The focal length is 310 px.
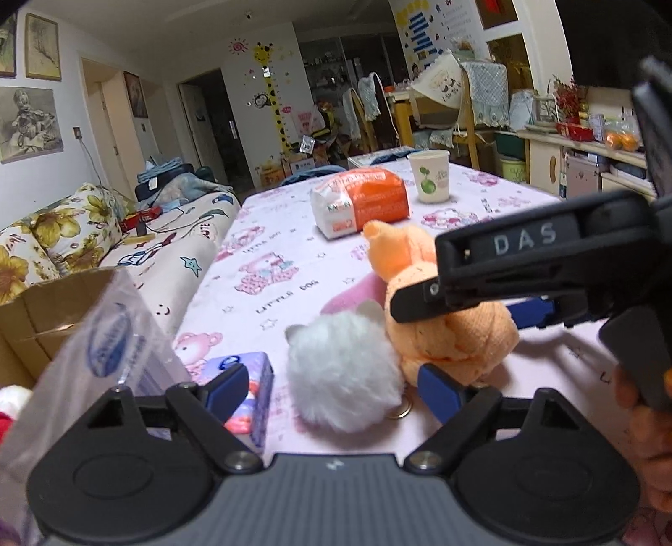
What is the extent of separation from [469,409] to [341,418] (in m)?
0.073

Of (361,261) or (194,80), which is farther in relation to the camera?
(194,80)

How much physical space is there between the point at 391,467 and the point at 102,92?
306.6cm

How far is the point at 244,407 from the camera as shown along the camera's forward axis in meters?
0.154

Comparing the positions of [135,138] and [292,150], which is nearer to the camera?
[135,138]

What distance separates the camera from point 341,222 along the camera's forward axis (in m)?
0.373

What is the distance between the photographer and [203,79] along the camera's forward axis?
10.112 feet

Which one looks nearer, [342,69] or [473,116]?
[473,116]

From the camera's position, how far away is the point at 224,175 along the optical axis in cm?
390.9

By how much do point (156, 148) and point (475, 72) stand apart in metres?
2.696

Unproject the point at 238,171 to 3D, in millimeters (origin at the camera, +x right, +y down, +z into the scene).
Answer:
(-1310, -1707, 3988)

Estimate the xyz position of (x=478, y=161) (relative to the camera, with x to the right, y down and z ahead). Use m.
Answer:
(0.852, -0.784, 1.590)

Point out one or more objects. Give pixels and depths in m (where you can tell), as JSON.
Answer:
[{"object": "orange tissue package", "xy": [361, 202], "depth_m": 0.367}, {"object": "paper cup", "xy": [431, 177], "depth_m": 0.409}, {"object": "cardboard box", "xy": [46, 311]}, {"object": "orange plush toy", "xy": [454, 332], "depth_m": 0.127}, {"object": "small tissue pack", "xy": [248, 382]}, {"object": "clear plastic bag", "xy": [114, 353]}]

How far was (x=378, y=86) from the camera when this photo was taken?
161.7 centimetres

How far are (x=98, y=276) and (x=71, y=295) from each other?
4.0 cm

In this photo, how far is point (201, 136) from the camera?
3389mm

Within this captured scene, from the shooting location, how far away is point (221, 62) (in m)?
2.740

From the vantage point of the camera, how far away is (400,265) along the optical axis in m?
0.170
